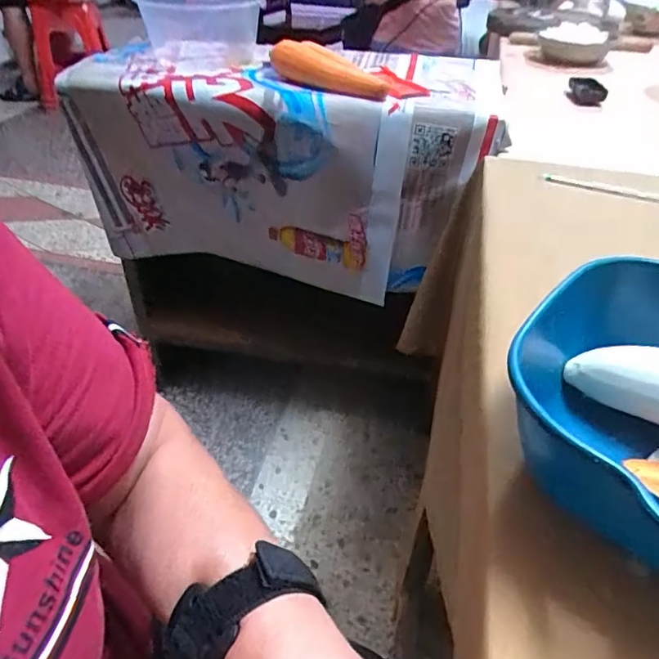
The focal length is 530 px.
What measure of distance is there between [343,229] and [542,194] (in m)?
0.36

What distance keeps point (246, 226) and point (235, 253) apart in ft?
0.24

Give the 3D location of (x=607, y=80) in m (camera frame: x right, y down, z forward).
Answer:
(0.647, -0.580, 1.241)

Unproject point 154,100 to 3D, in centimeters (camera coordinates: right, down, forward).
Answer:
(-28.6, -37.4, 87.0)

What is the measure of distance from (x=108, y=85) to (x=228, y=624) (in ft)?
2.94

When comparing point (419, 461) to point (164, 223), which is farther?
point (419, 461)

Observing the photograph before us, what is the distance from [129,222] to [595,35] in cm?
111.1

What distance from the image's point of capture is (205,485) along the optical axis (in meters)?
0.28

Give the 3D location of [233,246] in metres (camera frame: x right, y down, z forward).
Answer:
(-0.190, -0.164, 1.054)

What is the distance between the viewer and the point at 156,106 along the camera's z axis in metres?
0.88

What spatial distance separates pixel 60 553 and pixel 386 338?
883 millimetres

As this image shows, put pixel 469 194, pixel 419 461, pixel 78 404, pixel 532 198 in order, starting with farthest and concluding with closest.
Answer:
pixel 419 461 → pixel 469 194 → pixel 532 198 → pixel 78 404

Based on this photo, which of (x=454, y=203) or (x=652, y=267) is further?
(x=454, y=203)

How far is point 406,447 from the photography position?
1243mm

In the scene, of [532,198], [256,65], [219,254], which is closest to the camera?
[532,198]

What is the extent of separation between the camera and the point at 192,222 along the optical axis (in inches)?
40.84

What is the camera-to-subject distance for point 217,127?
877 millimetres

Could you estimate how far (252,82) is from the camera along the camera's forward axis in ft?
2.84

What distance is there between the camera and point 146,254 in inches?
42.80

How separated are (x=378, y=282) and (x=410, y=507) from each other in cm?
51.6

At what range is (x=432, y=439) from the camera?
868 millimetres

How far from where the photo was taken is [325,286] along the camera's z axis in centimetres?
104.1

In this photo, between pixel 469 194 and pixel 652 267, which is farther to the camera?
pixel 469 194
